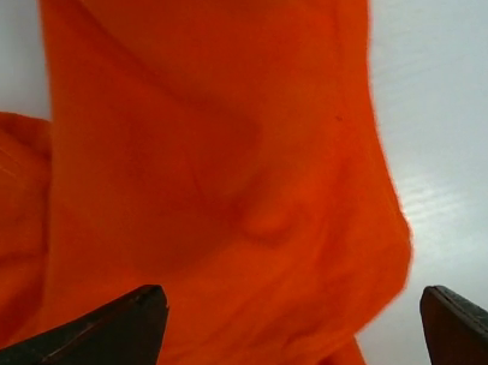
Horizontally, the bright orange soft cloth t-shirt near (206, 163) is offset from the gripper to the left.
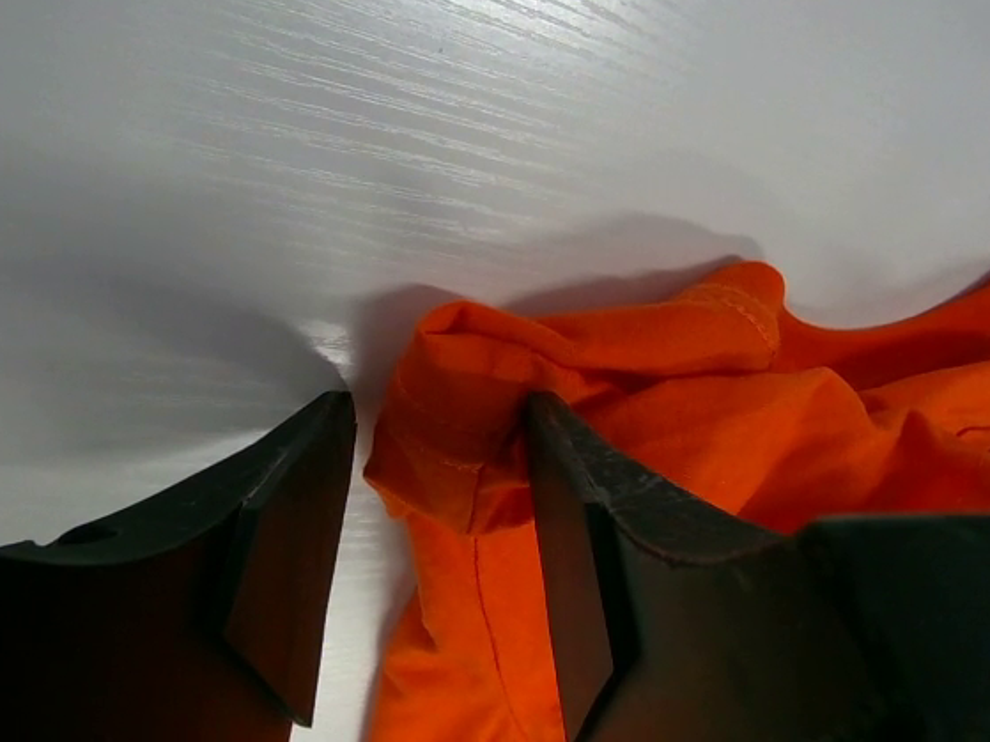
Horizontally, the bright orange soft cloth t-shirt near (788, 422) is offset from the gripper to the right.
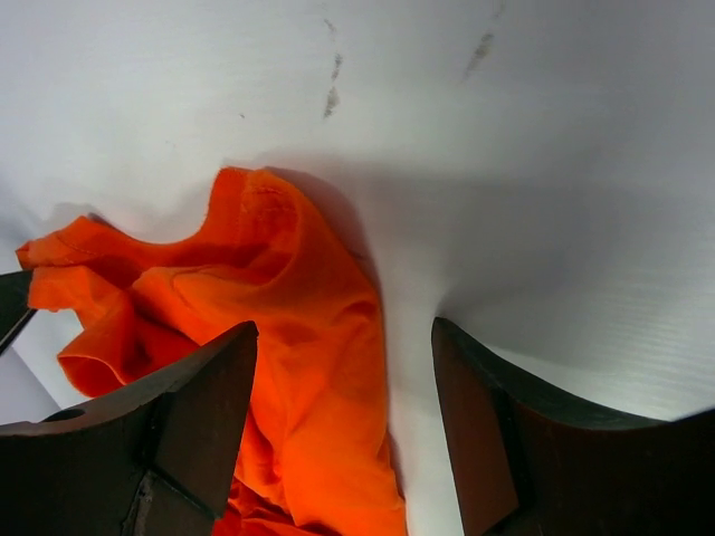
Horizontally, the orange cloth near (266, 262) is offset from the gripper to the left.
